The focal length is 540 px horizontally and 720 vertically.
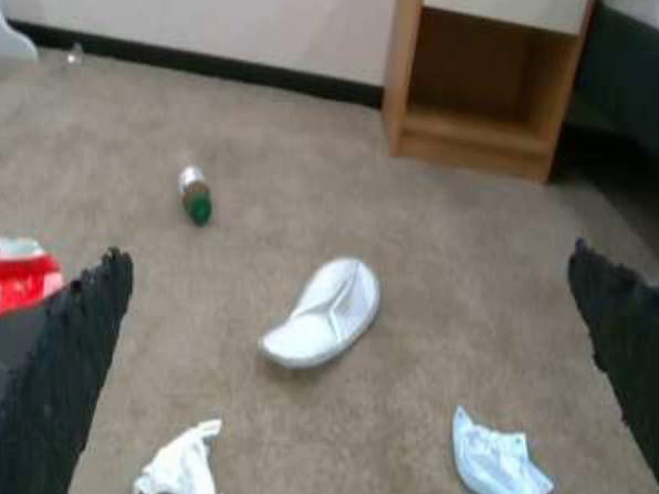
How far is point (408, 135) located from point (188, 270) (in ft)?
2.263

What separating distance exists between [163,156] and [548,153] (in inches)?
36.11

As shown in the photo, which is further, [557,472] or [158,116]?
[158,116]

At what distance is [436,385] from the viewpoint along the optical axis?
2.397 feet

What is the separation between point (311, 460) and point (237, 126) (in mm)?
853

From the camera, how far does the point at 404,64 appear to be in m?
1.297

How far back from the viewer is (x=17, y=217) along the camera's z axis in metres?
0.869

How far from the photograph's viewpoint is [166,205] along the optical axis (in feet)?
3.204

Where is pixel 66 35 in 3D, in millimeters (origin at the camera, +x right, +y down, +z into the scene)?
(-765, -461, 1554)

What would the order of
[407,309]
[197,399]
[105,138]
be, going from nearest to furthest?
[197,399], [407,309], [105,138]

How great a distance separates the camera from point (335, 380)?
2.310 feet

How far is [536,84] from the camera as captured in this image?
1.441 meters

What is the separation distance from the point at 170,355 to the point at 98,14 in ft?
3.736

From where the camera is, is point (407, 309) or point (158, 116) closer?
point (407, 309)

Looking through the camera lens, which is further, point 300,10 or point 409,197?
point 300,10

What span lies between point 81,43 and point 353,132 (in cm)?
83.1

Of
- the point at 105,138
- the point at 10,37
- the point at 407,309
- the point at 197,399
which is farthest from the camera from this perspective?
the point at 10,37

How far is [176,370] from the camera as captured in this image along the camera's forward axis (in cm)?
66.8

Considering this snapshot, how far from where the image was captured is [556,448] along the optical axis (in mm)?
678

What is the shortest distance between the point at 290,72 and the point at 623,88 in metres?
0.863

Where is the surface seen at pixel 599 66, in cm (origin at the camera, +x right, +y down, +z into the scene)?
(60.9, -30.4, 124.1)

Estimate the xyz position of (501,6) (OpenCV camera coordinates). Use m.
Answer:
(0.381, -0.401, 1.222)

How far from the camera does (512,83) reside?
5.189ft
